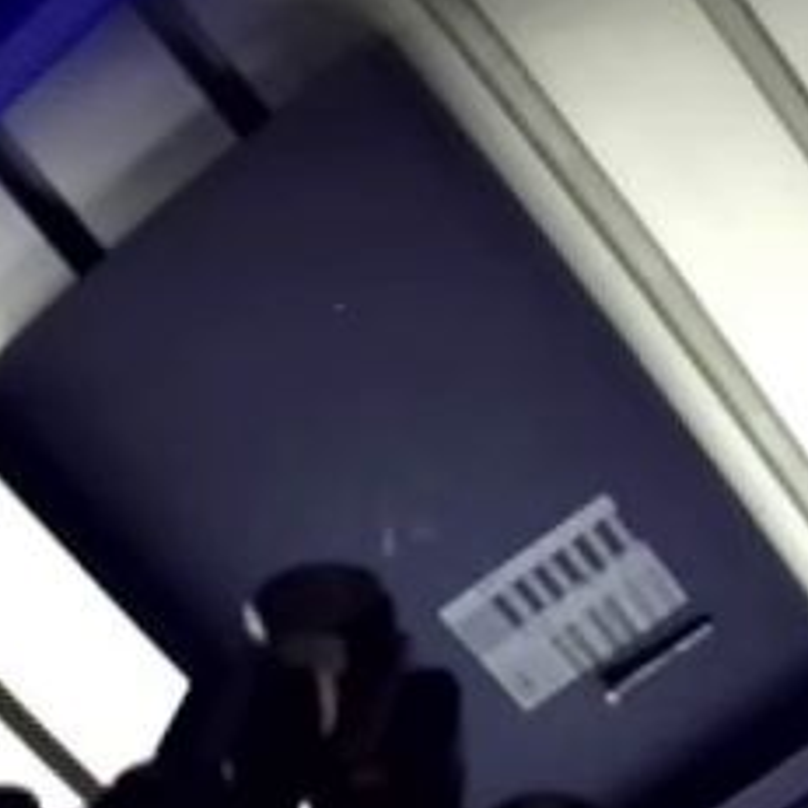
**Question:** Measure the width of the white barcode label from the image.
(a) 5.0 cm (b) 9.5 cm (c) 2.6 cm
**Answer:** (a) 5.0 cm

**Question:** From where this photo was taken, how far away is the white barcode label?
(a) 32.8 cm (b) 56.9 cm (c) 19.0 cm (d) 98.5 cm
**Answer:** (a) 32.8 cm

